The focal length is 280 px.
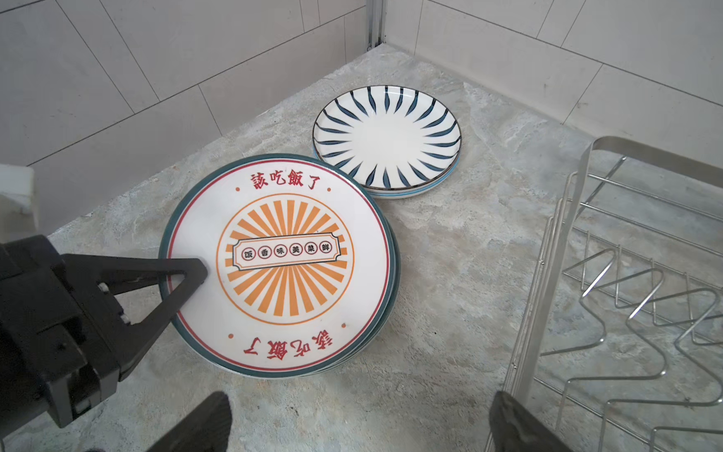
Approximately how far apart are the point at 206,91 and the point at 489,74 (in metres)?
0.482

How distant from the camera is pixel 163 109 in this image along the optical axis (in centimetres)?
41.5

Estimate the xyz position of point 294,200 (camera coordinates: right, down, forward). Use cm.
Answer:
(-6.3, -2.1, 26.1)

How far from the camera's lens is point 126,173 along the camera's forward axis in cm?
41.5

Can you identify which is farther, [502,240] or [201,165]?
[201,165]

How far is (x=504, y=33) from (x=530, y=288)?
1.299 feet

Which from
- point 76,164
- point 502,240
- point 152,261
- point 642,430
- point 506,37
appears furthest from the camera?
point 506,37

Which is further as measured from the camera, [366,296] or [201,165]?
[201,165]

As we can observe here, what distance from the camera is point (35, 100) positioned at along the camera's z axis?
31.6 cm

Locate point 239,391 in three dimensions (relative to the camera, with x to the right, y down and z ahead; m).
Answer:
(-0.110, 0.140, 0.238)

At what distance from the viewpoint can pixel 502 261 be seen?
31.7cm

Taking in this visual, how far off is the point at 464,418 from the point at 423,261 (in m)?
0.144

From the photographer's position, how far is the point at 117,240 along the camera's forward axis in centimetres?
32.6

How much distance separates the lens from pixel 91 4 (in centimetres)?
31.9

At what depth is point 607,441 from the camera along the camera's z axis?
22.3 centimetres

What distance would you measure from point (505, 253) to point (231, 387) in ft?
1.026

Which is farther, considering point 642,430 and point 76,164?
point 76,164

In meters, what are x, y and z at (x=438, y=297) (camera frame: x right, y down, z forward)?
(0.081, 0.072, 0.291)

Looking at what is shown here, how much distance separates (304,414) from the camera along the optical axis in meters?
0.229

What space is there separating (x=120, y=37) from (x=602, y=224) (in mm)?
621

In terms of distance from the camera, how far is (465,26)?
1.688 feet

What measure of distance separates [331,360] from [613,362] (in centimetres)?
26.4

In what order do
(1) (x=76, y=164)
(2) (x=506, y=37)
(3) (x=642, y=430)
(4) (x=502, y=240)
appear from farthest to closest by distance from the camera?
(2) (x=506, y=37) → (1) (x=76, y=164) → (4) (x=502, y=240) → (3) (x=642, y=430)
